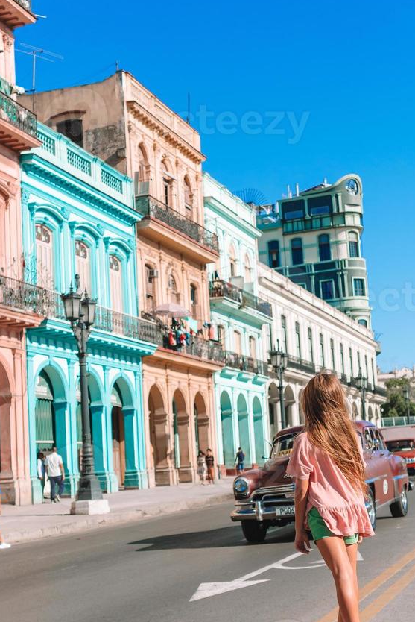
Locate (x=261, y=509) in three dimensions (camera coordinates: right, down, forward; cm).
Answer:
(75, 277, 1332)

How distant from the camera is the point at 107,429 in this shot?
3105cm

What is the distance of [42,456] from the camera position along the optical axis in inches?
1087

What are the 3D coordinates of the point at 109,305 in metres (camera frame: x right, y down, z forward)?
(-3.38, -0.19, 32.78)

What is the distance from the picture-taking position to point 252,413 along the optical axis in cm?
4803

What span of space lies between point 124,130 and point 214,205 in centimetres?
1030

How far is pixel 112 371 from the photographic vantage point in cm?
3213

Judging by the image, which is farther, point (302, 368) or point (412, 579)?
point (302, 368)

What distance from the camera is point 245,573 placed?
10160 mm

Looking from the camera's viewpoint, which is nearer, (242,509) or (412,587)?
(412,587)

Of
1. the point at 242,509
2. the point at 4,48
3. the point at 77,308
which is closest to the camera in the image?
the point at 242,509

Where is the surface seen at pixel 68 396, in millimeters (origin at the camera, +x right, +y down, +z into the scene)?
(-4164, 2563, 28651)

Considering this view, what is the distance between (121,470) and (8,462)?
8.93 metres

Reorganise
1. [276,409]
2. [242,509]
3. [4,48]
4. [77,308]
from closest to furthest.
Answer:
[242,509], [77,308], [4,48], [276,409]

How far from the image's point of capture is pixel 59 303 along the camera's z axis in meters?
28.2

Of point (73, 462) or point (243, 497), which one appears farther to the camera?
point (73, 462)

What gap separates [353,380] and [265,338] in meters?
16.5

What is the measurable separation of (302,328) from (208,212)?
653 inches

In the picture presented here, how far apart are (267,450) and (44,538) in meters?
31.6

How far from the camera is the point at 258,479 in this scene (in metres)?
13.9

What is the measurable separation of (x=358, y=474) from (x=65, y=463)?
23256 mm

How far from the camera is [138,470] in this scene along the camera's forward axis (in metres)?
33.2

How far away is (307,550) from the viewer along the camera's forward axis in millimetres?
5768
